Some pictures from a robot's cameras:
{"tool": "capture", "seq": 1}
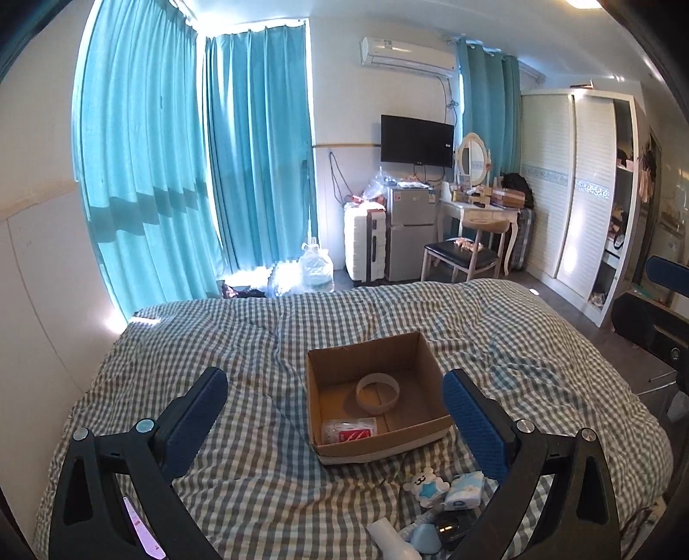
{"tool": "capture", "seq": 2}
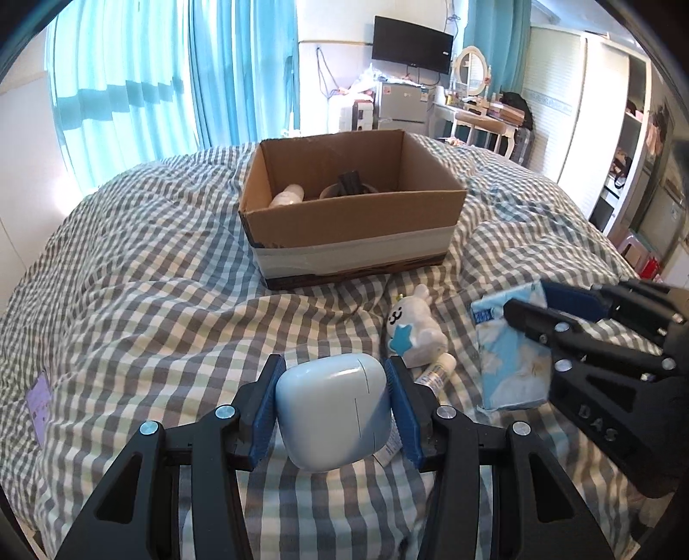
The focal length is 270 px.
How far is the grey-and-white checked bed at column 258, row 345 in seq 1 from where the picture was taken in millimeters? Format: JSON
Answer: {"estimate_mm": 629}
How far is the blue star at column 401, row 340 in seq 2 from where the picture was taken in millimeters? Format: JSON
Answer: {"estimate_mm": 213}
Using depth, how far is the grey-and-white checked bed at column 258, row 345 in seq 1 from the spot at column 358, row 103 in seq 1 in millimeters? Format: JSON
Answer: {"estimate_mm": 2222}
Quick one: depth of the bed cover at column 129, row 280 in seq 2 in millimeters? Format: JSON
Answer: {"estimate_mm": 198}
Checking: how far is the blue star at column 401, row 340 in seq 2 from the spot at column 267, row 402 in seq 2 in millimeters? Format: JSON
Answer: {"estimate_mm": 150}
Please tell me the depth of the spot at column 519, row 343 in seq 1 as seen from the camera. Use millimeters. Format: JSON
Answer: {"estimate_mm": 524}
